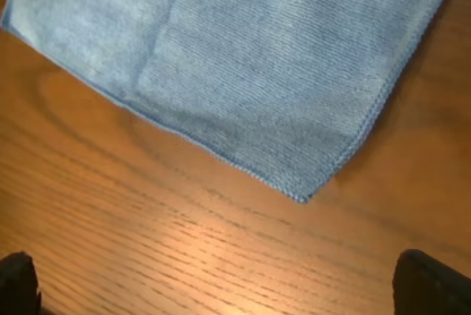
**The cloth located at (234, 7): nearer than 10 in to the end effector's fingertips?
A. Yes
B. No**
A

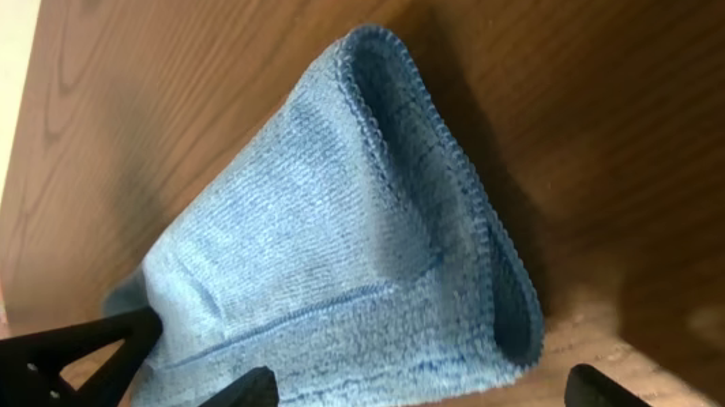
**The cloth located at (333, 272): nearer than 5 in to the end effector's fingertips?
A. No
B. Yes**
B

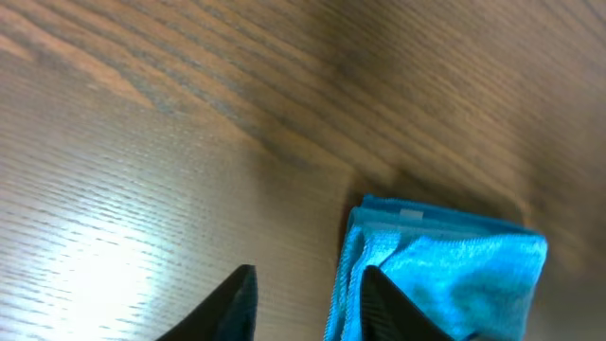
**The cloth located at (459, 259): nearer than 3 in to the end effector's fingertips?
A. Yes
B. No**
B

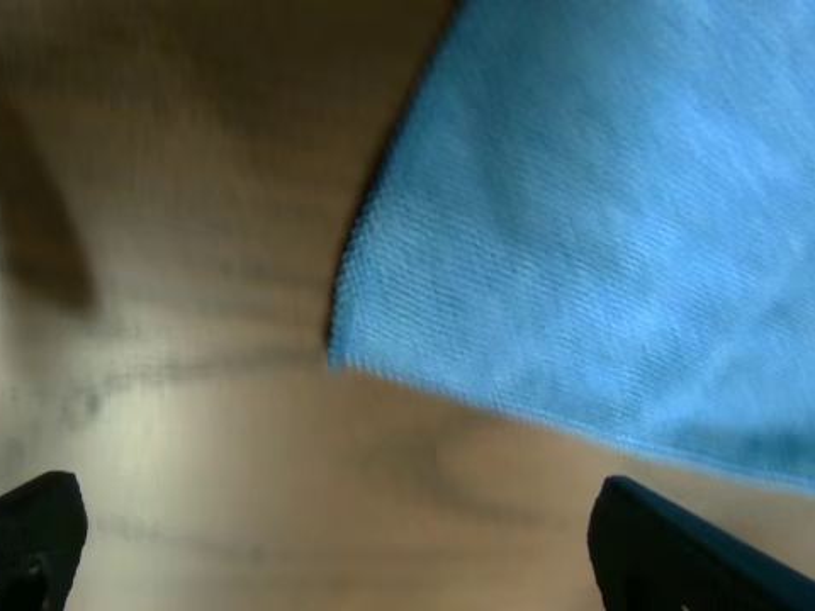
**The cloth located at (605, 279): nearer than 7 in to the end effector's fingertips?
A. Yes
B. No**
A

